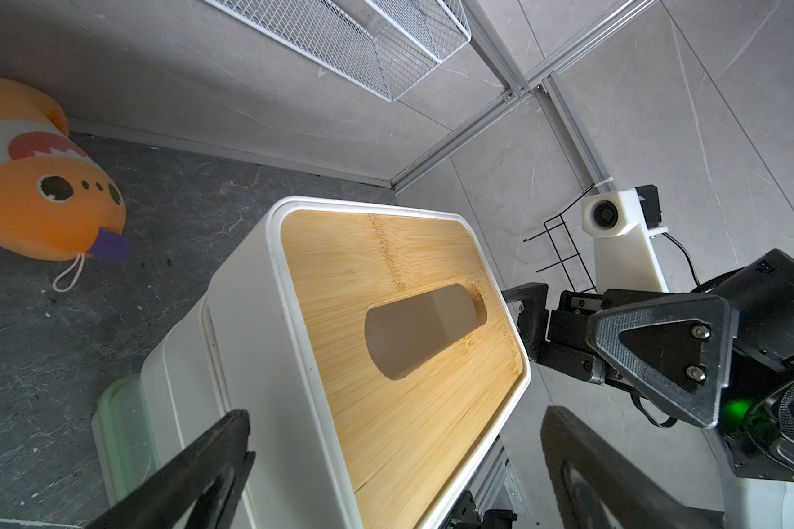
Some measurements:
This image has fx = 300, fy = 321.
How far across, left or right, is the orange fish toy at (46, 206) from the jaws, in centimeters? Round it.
31 centimeters left.
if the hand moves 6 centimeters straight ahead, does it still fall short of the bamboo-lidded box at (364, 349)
Nope.
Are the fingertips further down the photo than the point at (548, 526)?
Nope.
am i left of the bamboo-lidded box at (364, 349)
Nope.
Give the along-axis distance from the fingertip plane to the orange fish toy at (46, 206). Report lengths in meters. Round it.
0.20 meters.
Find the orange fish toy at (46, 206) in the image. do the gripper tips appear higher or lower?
Lower.
